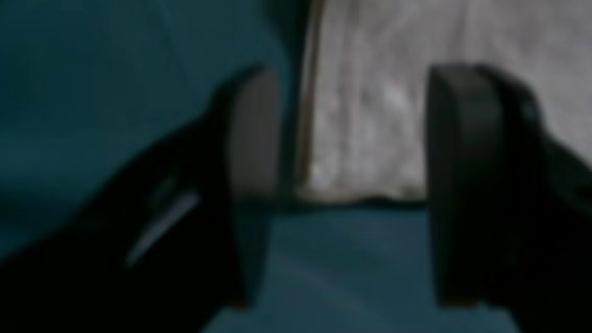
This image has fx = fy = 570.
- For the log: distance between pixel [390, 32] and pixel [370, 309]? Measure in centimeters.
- 9.3 cm
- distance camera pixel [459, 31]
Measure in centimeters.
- 19.2 cm
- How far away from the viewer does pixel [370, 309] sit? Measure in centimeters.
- 17.7 cm
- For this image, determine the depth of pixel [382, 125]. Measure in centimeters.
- 18.7 cm
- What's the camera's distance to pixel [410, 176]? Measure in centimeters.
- 18.4 cm
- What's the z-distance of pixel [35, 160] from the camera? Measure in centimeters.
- 18.5 cm
